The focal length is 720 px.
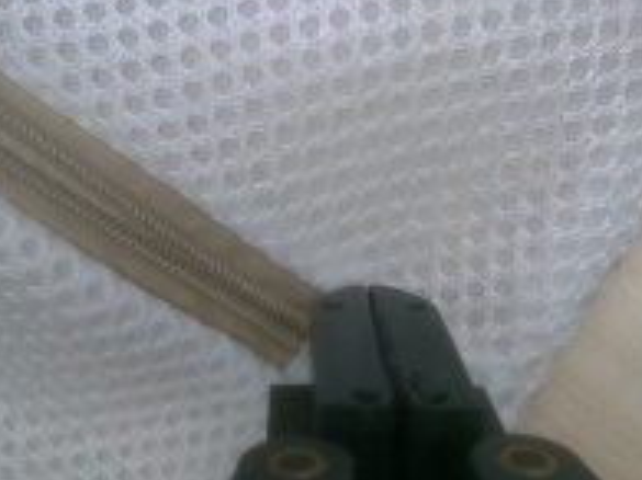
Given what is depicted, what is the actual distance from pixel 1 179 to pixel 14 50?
1.9 cm

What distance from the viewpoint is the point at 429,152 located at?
0.110 metres

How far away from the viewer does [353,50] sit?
109 mm

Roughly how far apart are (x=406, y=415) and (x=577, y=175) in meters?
0.057

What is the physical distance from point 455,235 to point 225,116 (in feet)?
0.128

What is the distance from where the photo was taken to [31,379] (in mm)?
111

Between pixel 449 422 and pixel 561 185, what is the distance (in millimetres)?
54

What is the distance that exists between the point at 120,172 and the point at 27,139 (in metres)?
0.015

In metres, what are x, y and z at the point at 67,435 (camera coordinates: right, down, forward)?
(-0.040, 0.031, 0.110)

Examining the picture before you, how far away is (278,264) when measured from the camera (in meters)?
0.109

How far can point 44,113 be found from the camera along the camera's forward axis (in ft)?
0.358

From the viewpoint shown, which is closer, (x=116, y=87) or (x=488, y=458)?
(x=488, y=458)

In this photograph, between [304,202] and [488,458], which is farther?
[304,202]

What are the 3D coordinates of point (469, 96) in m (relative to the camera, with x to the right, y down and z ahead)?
(0.022, -0.021, 0.109)

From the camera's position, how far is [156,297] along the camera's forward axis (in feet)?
0.359

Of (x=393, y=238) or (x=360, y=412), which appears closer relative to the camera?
(x=360, y=412)

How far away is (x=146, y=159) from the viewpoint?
0.109m

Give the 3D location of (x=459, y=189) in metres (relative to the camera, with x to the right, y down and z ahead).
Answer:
(0.021, -0.008, 0.110)

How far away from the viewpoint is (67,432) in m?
0.110

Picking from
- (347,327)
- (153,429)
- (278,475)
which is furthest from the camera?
(153,429)

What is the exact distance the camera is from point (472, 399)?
69mm

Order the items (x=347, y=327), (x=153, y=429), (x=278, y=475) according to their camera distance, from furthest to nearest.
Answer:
(x=153, y=429) → (x=347, y=327) → (x=278, y=475)

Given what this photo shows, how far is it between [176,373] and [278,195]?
0.104 ft
